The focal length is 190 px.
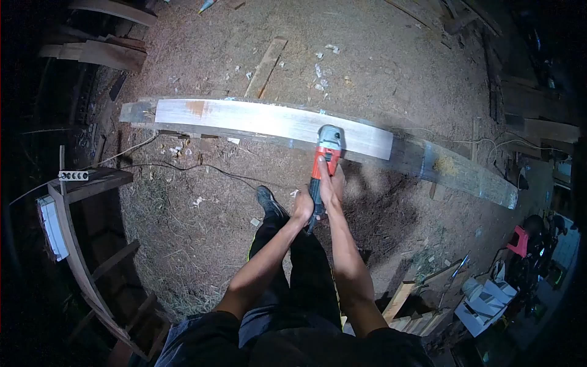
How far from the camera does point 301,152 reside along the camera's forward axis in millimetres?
1104

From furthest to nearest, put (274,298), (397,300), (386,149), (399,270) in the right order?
1. (399,270)
2. (397,300)
3. (386,149)
4. (274,298)

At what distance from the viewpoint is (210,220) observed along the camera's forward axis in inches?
47.09

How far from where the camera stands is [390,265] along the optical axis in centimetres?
127.9

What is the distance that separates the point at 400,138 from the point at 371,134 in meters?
0.131

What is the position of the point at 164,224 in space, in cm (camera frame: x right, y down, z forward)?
(-104.6, 30.6, 117.9)

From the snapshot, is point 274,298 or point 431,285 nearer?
point 274,298

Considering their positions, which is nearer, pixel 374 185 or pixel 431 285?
pixel 374 185

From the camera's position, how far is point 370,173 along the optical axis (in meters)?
1.127

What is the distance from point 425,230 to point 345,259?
1225mm

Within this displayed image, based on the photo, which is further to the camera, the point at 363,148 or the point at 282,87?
the point at 282,87

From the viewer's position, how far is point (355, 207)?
3.840 feet

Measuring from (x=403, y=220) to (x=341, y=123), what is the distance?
99.3cm

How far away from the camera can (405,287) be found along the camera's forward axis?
85.9cm

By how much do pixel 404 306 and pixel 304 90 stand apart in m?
2.161

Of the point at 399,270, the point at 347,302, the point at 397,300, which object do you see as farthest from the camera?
the point at 399,270

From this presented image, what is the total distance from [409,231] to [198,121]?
4.765 ft

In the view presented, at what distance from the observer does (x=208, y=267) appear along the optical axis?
1254 millimetres

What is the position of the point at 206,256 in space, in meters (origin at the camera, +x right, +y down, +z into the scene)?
(-0.699, 0.548, 1.244)

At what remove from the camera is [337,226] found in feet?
1.444

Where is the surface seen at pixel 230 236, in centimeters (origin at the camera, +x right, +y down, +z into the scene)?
(-47.0, 35.6, 121.5)

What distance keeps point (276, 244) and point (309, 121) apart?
0.364 meters

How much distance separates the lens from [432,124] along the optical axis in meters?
0.986
